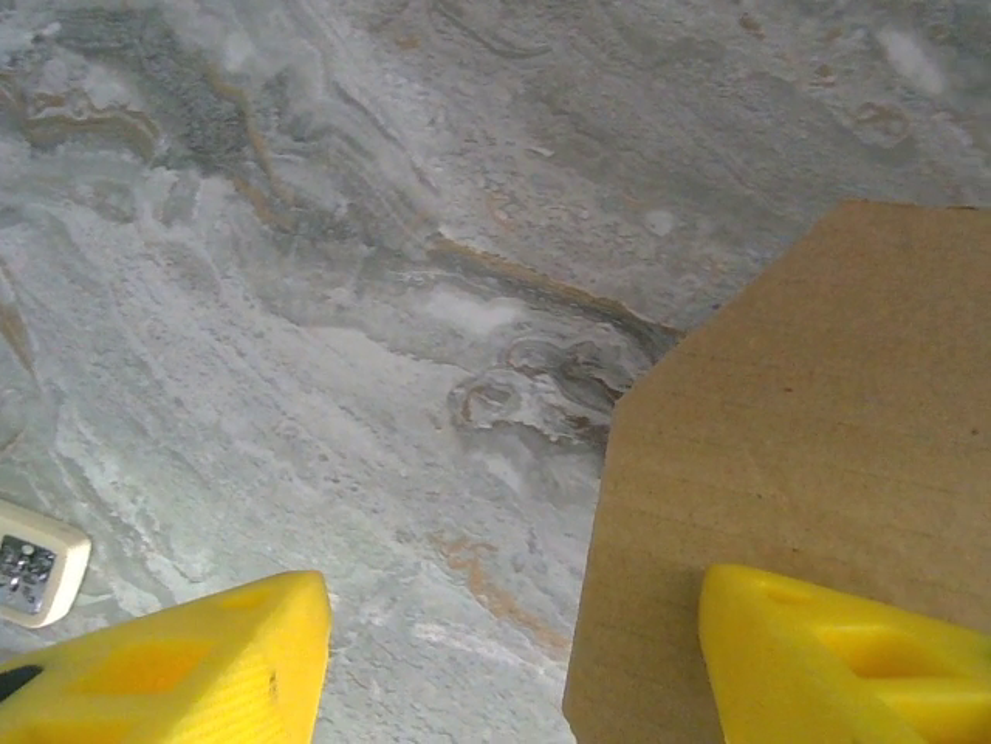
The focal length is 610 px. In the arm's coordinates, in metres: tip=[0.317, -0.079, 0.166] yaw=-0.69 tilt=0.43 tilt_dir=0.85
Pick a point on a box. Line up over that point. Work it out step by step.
Box: pixel (878, 495)
Spot straight below the gripper: (506, 453)
Gap right in the picture ≈ 0.055 m
Gap up in the picture ≈ 0.017 m (measured parallel to the ground, though from here the point appears below the landing spot)
Picture right, in the arm's axes = (cos(yaw), sin(yaw)) = (cos(-0.69), sin(-0.69)) = (0.771, -0.637)
Picture up, in the arm's axes = (-sin(yaw), cos(yaw)) = (0.637, 0.771)
Move = gap right × picture right + gap up × picture up = 0.055 × (0.771, -0.637) + 0.017 × (0.637, 0.771) = (0.053, -0.022) m
New position = tip + move = (0.317, -0.079) + (0.053, -0.022) = (0.370, -0.101) m
Distance to move = √(0.053² + (-0.022)²) = 0.057 m
Lined up before the move (within 0.02 m)? 0.057 ≥ 0.02, so no
